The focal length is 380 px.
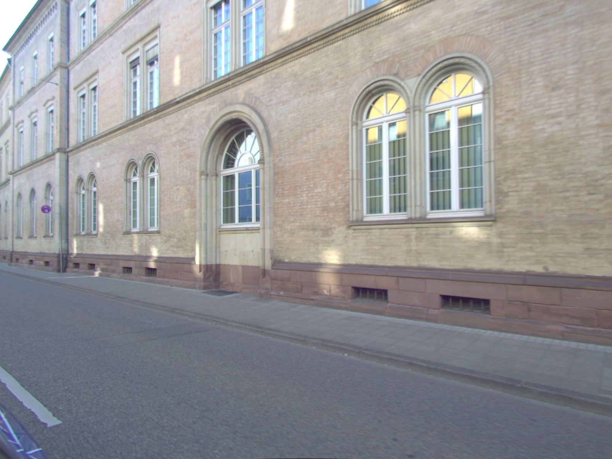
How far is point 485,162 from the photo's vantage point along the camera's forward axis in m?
7.01

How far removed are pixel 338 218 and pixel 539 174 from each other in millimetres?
3756

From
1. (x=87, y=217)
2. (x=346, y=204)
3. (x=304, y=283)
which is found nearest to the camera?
(x=346, y=204)

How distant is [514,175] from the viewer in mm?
5956

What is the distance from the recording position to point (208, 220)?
11.4 meters

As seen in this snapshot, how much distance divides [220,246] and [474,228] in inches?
295

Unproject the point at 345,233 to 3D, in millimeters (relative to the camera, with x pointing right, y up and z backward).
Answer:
(825, -87, -8038)

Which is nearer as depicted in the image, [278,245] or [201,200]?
[278,245]

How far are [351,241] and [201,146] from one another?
19.6 feet

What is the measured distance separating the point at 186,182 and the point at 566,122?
997 centimetres

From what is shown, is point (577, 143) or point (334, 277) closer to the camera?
point (577, 143)

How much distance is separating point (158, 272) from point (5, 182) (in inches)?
941

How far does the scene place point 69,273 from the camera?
1723 centimetres

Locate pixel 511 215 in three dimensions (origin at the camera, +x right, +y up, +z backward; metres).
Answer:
(3.22, 0.22, -5.98)

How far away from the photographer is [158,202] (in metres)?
13.1

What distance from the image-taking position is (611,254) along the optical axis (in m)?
5.16

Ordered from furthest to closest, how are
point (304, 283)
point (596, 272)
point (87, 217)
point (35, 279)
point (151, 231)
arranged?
point (87, 217) → point (35, 279) → point (151, 231) → point (304, 283) → point (596, 272)

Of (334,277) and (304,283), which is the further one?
(304,283)

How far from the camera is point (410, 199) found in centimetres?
710

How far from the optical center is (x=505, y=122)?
6.05 metres

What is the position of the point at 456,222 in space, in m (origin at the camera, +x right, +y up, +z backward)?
(2.58, 0.11, -6.55)

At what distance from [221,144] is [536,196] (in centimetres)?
844

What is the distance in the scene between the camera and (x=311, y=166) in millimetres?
8639
